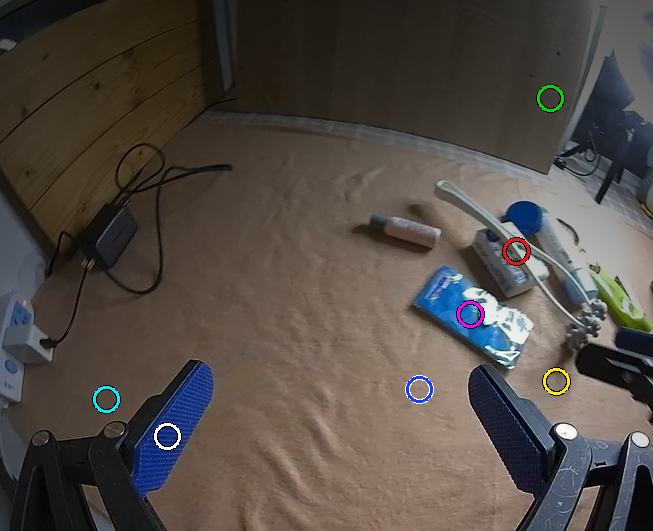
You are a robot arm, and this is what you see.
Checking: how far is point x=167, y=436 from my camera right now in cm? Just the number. 7.2
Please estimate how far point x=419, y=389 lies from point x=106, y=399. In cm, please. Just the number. 27.2
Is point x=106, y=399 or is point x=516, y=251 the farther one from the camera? point x=516, y=251
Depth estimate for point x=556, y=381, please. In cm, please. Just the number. 21.6
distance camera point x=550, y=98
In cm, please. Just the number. 32.9
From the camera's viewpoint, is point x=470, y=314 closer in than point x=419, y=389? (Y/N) N.
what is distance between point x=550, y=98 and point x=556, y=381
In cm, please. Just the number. 40.1
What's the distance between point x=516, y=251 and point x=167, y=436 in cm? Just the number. 31.3
